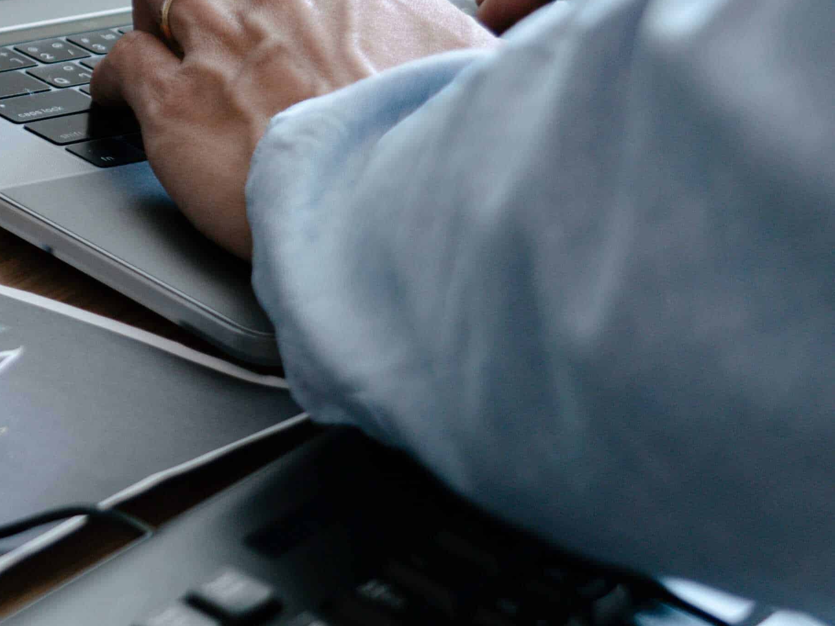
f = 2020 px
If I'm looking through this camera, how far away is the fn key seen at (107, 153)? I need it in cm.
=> 45.1 centimetres
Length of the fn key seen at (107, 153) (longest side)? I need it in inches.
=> 0.7 inches
